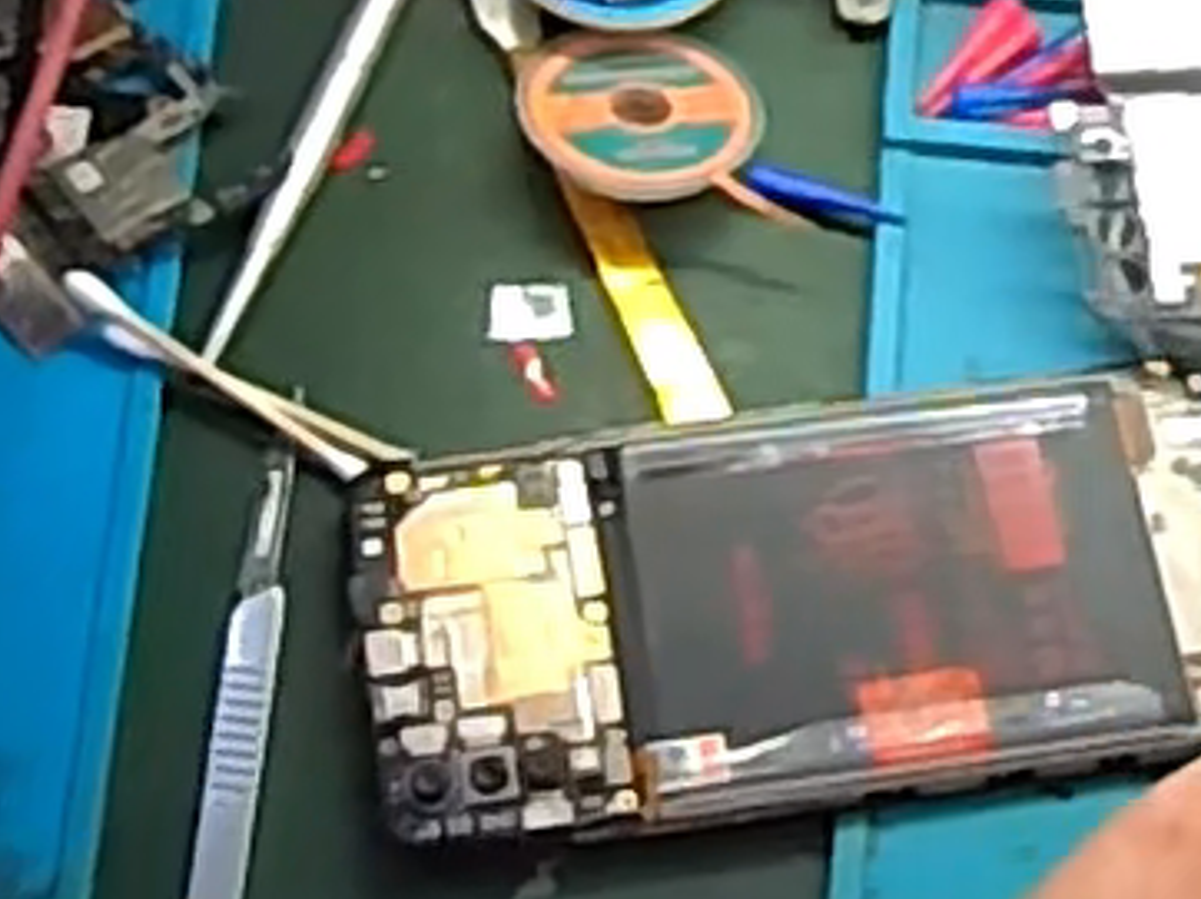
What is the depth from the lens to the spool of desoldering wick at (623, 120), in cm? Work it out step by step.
Edges: (516, 120), (764, 120)
Real size across the view ≈ 4.7 cm
Apparent size = 764 − 516 = 248 px
Focal length ≈ 2140 px
Depth = focal length × real size / apparent size = 2140 × 4.7 / 248 = 40.6 cm
